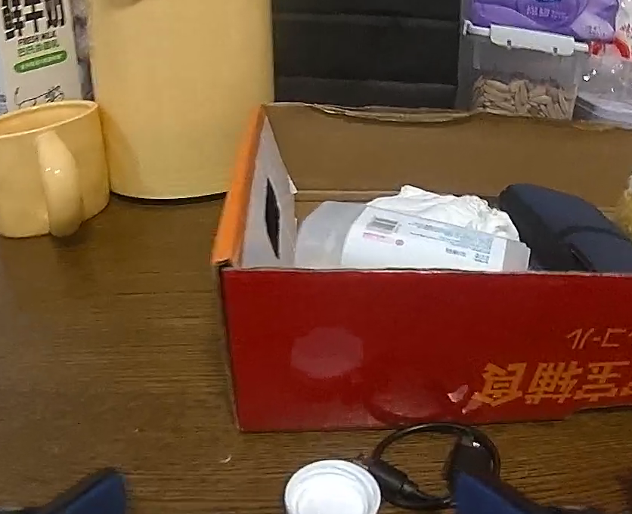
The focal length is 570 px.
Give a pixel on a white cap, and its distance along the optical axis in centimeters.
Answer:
(330, 503), 16.5 centimeters

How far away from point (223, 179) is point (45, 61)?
0.690 feet

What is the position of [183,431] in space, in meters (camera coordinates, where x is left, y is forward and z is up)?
(0.051, 0.204, -0.066)

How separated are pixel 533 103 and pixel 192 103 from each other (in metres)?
0.313

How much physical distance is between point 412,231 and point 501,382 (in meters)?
0.063

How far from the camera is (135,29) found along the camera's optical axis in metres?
0.347

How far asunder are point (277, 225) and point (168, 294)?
6.8cm

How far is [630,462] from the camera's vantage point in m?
0.185

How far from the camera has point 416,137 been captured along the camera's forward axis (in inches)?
14.95

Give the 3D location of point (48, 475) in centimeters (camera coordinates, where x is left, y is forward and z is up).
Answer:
(9.9, 18.0, -7.8)

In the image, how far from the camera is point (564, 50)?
45.2 centimetres

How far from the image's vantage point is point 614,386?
0.643ft

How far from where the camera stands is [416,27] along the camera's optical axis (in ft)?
1.588

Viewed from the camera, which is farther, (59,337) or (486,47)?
(486,47)

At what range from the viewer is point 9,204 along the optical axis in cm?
34.7

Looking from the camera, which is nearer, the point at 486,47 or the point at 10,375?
the point at 10,375

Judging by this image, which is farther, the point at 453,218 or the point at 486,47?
the point at 486,47

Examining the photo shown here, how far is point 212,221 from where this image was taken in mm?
370
